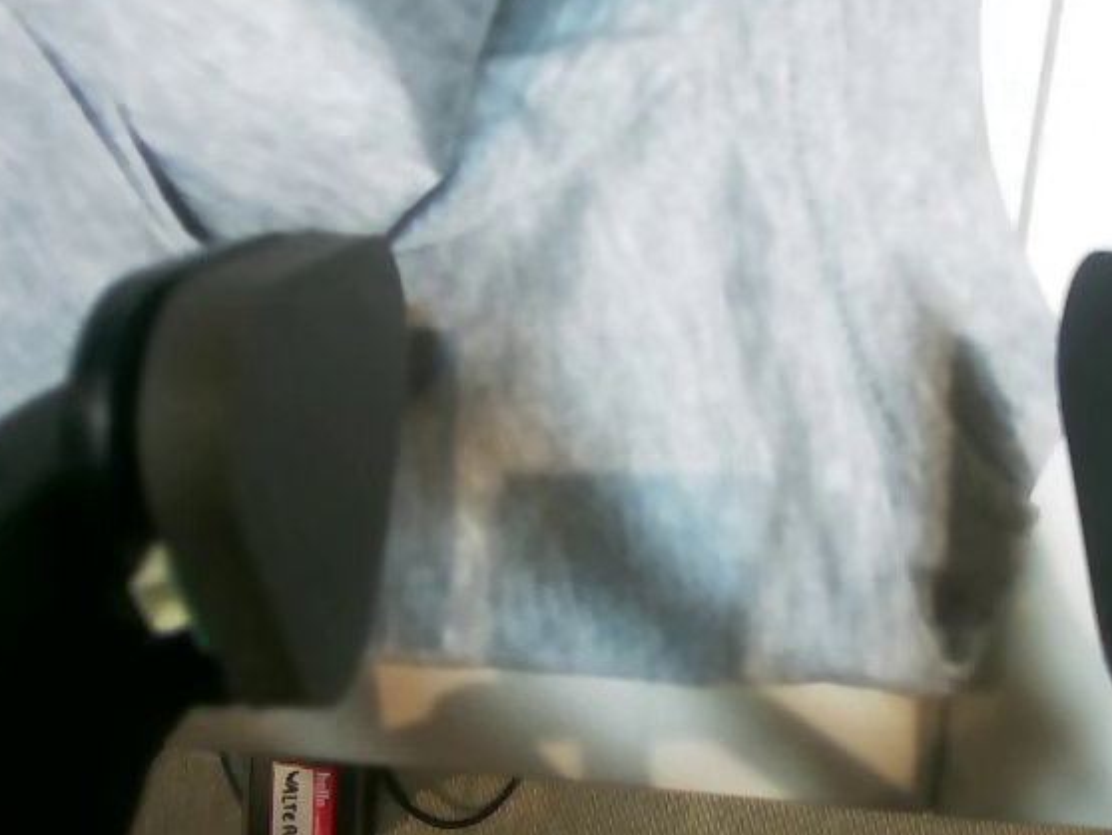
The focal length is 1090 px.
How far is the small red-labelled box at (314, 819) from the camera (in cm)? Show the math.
Physical size ~ 10.3 cm
Edges: (246, 813), (371, 824)
Size in pixels = sqrt((371 - 246)**2 + (824 - 813)**2) = 125 px
Distance = focal length * physical size / size in pixels = 1090 * 10.3 / 125 = 89.8 cm
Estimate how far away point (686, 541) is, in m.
0.16
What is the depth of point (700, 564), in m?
0.16
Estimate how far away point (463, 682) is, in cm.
17.0
